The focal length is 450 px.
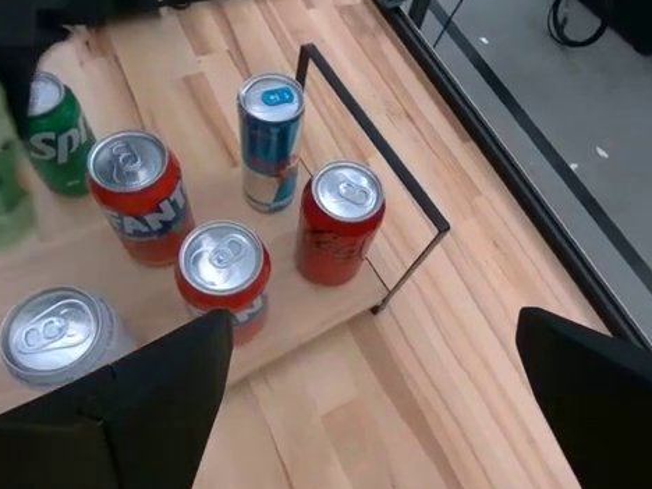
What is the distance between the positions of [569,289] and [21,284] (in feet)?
1.863

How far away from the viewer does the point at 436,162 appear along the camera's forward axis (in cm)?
58.2

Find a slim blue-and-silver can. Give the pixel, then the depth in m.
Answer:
(268, 140), 0.366 m

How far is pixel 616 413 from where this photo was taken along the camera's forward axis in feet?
0.239

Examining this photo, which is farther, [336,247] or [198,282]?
[336,247]

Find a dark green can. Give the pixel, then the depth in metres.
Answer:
(55,133), 0.403 metres

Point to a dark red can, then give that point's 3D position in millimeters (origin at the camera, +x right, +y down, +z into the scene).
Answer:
(340,222), at (11, -16, 330)

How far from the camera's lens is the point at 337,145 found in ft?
1.875

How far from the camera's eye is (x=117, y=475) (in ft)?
0.205

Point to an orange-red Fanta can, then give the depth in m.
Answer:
(141, 195), 0.322 m

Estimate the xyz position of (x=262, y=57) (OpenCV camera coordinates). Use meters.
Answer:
(-0.087, -0.257, 0.624)

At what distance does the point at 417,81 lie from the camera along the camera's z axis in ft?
2.119

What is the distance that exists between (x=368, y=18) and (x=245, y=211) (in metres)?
0.419

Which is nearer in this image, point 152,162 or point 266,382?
point 152,162

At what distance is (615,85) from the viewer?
203.0 centimetres

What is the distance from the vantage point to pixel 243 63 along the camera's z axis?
0.613m

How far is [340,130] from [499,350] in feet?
1.073

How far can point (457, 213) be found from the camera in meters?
0.550

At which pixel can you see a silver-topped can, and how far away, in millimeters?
(55, 340), 268 millimeters

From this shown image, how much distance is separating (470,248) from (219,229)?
1.074ft

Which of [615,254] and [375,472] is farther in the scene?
[615,254]

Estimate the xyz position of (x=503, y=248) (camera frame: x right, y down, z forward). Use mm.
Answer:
(214, 5, 537)
